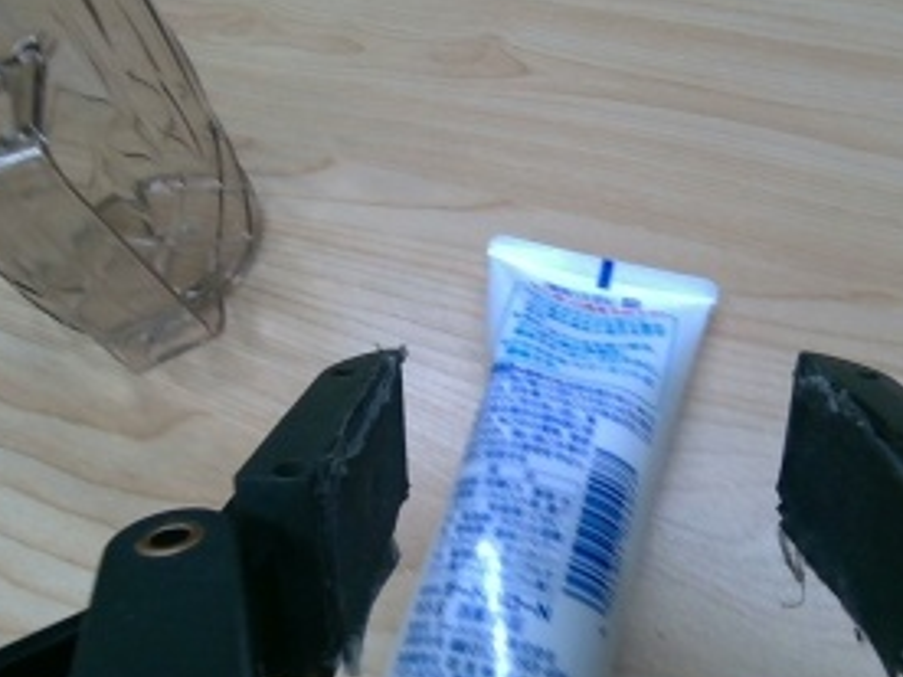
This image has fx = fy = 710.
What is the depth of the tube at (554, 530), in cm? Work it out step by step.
True span ≈ 3.8 cm
Opposite edges: (450, 504), (637, 552)
Span in pixels = √((637 − 450)² + (552 − 504)²) = 193 px
Depth = focal length × true span / span in pixels = 710 × 3.8 / 193 = 14.0 cm
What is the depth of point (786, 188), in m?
0.214
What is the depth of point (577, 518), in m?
0.134
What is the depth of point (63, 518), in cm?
17.9
